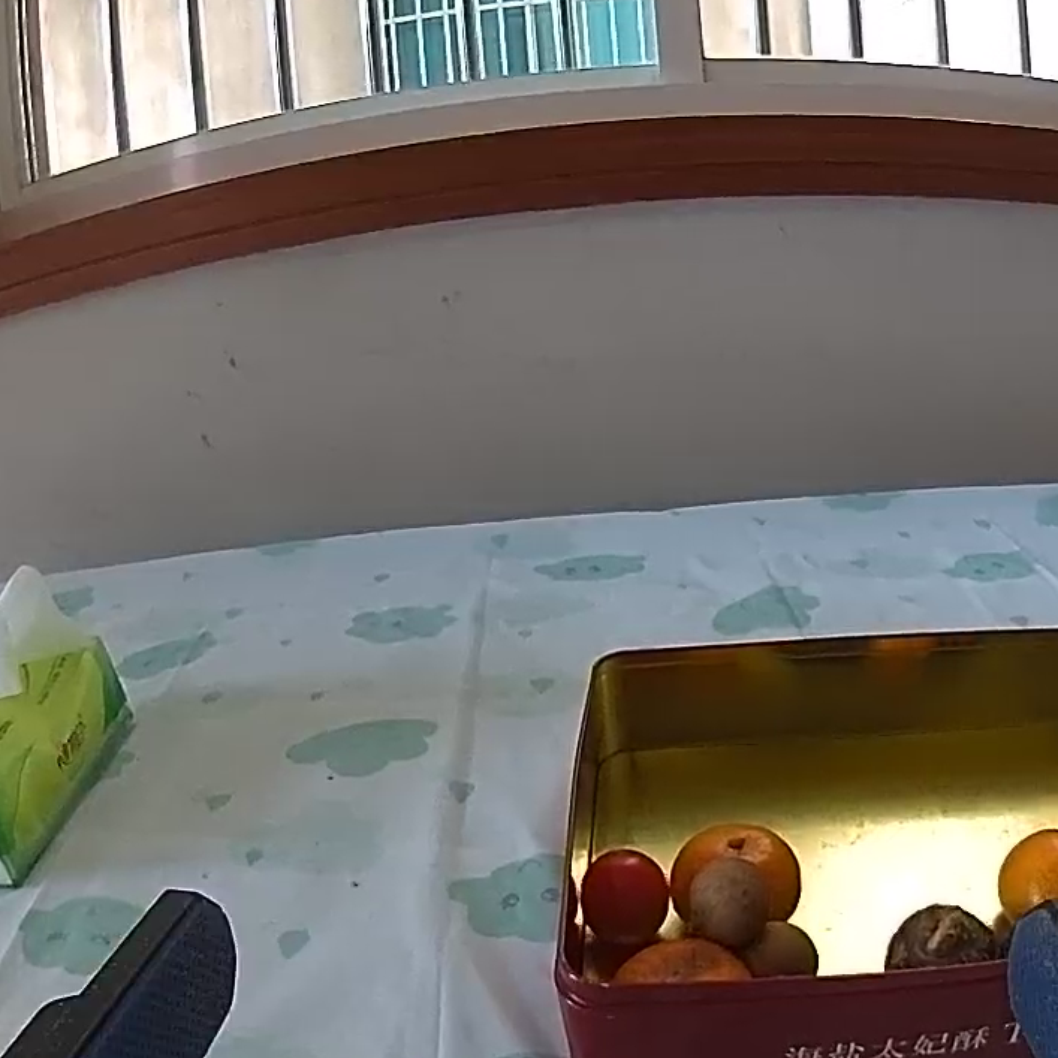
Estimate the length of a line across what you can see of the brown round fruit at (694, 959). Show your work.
Actual size ≈ 3.2 cm
Edge pixels: (624, 963), (739, 958)
Apparent size = √((739 − 624)² + (963 − 958)²) = 115 px
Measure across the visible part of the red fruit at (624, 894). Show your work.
Actual size ≈ 3.0 cm
Edge pixels: (624, 849), (624, 940)
Apparent size = 940 − 849 = 91 px
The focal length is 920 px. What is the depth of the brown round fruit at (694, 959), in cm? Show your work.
Distance = focal length × actual size ÷ apparent size = 920 × 3.2 ÷ 115 = 25.6 cm
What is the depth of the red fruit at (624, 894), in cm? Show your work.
Distance = focal length × actual size ÷ apparent size = 920 × 3.0 ÷ 91 = 30.3 cm
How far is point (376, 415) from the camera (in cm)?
74.0
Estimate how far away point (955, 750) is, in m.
0.38
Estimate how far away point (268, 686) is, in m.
0.47
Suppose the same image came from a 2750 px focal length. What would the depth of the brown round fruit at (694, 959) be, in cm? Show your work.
Distance = focal length × actual size ÷ apparent size = 2750 × 3.2 ÷ 115 = 76.5 cm
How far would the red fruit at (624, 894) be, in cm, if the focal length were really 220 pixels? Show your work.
Distance = focal length × actual size ÷ apparent size = 220 × 3.0 ÷ 91 = 7.3 cm
